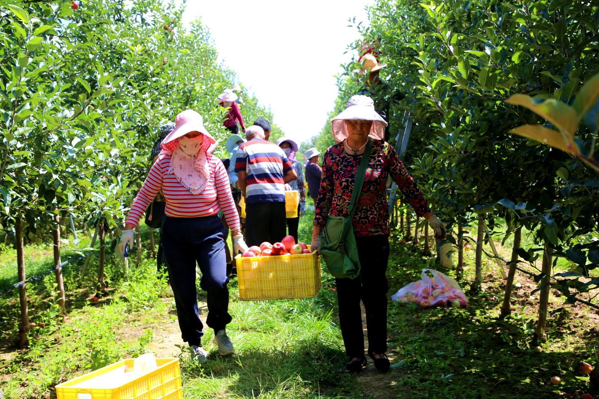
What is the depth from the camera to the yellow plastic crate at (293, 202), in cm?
737.5
